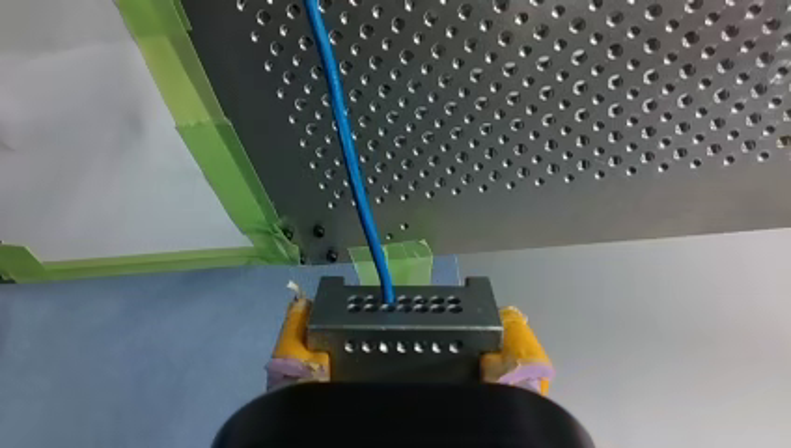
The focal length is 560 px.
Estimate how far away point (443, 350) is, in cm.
11.8
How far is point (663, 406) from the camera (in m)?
0.684
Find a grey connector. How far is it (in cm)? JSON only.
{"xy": [402, 314], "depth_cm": 12.0}
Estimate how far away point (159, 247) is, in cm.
51.8
